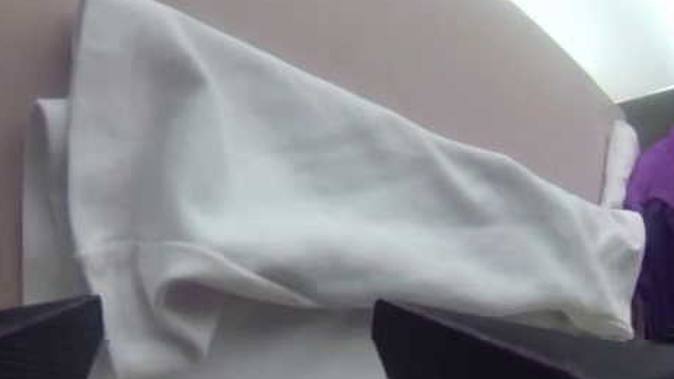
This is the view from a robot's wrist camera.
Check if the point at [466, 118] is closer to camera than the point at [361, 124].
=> No
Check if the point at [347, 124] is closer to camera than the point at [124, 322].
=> No
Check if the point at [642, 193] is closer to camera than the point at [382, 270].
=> No
